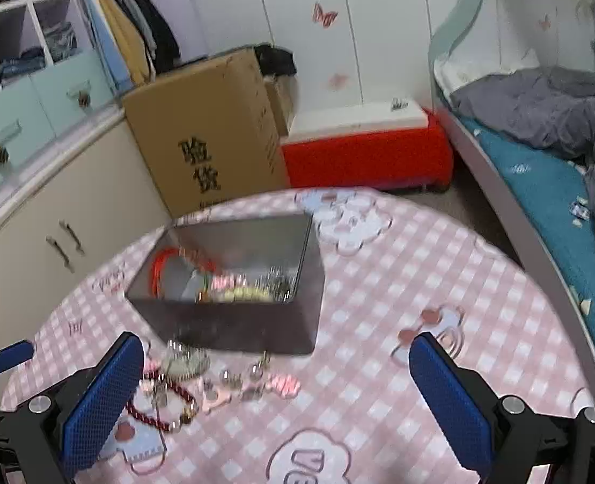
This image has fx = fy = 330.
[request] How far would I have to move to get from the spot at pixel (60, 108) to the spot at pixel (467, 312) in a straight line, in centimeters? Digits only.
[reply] 117.6
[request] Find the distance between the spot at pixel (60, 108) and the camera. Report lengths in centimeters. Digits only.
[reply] 81.1
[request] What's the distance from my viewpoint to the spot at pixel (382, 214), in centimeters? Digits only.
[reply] 34.3
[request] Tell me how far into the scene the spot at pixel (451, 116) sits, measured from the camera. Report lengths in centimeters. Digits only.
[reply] 126.3
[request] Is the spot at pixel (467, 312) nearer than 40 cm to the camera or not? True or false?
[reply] True.
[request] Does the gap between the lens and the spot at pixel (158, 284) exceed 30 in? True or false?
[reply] False.
